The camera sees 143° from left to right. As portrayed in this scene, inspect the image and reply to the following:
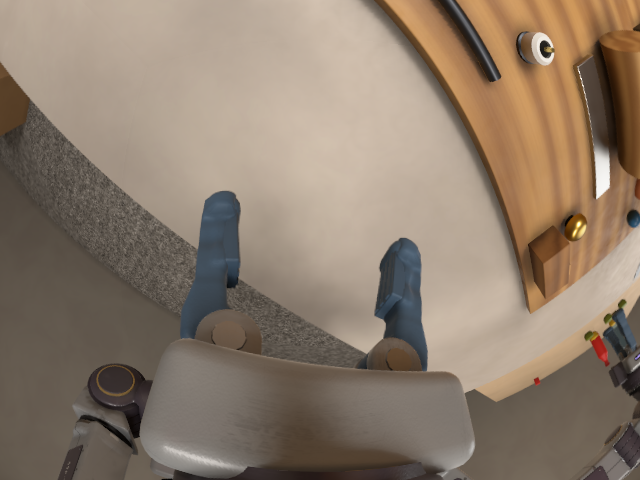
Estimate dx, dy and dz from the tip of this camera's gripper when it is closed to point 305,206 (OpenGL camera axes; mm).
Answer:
(-16, 38, -193)

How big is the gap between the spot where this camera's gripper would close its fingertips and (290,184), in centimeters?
18.8

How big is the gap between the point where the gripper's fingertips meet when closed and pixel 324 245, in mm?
233

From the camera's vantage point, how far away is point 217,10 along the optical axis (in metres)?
0.168

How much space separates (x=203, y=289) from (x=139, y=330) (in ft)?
6.570

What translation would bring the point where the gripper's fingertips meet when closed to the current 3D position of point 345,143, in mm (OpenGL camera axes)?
(30, 102, -142)

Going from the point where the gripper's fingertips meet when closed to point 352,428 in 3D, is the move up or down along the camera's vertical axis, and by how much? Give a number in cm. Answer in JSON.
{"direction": "down", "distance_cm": 3.9}

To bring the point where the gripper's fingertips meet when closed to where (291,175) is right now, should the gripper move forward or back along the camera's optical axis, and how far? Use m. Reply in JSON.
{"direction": "forward", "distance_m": 0.167}

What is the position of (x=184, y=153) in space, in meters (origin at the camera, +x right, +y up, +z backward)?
(-0.164, 0.105, -0.268)

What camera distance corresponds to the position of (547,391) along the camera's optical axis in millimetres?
1222

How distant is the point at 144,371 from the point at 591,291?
7.794 ft

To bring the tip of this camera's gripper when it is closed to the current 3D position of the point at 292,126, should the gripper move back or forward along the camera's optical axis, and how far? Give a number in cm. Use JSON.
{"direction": "forward", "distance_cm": 13.1}

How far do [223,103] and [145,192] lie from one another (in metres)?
0.175

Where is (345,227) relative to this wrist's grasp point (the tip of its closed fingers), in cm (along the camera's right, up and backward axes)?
(3.6, 1.3, -21.3)

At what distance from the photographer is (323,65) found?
0.212 metres

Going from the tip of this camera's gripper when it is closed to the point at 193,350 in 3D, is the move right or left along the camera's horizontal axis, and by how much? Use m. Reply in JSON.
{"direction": "left", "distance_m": 0.022}

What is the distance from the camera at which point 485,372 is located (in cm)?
74.8

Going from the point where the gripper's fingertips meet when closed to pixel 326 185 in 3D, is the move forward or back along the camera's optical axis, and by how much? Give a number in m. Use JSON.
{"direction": "forward", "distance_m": 0.175}

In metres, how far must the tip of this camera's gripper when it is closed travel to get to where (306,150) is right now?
0.176

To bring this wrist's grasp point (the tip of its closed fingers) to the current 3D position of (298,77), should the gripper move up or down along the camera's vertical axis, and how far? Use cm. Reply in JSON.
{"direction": "up", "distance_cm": 15.9}
